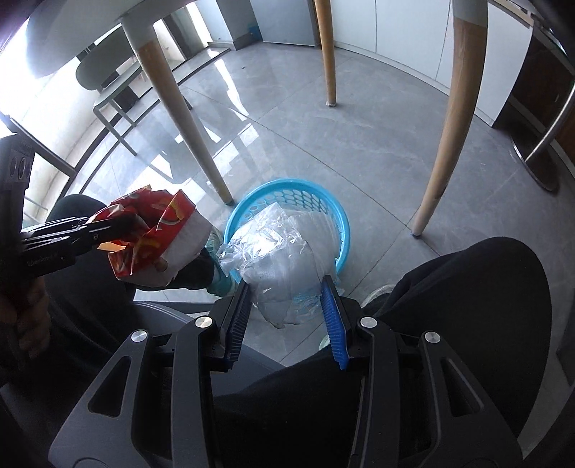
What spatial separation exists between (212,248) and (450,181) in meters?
0.881

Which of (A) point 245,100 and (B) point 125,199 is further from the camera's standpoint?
(A) point 245,100

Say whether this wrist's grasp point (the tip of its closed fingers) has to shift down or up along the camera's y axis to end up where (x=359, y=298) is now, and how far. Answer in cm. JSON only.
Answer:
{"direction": "down", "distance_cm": 17.2}

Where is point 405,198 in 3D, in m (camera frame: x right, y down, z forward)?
(0.409, -0.098, 0.678)

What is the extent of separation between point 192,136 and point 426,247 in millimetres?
744

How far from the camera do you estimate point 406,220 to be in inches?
25.74

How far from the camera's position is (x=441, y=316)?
12.0cm

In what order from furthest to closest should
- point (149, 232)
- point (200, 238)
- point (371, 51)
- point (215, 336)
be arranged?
point (371, 51) → point (200, 238) → point (149, 232) → point (215, 336)

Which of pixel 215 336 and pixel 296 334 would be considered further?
pixel 296 334

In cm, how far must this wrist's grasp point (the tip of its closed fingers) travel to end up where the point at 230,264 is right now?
3.7

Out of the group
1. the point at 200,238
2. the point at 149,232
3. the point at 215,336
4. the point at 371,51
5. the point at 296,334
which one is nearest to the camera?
the point at 215,336

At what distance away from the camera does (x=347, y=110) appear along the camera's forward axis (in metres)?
0.865

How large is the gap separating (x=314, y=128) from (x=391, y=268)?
629 millimetres

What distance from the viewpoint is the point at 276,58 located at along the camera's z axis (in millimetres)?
1157

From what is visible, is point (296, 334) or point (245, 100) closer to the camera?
point (296, 334)

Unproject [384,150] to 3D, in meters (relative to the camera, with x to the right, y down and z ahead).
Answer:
(0.379, -0.298, 0.760)

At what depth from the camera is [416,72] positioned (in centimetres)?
83.6

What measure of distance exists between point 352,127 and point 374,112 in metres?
0.153

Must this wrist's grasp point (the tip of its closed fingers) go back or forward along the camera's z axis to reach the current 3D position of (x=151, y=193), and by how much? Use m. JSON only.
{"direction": "forward", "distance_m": 0.047}

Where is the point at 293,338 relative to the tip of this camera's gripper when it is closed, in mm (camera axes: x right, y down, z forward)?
(20, 294, 475)

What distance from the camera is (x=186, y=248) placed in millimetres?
177

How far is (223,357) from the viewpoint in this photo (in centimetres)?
6.4

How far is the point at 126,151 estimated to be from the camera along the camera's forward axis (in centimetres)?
117.7

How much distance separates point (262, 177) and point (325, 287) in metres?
0.757

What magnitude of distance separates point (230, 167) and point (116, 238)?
2.560 ft

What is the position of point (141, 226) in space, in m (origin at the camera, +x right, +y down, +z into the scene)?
(-0.123, -0.001, 0.157)

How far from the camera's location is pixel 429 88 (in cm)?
83.6
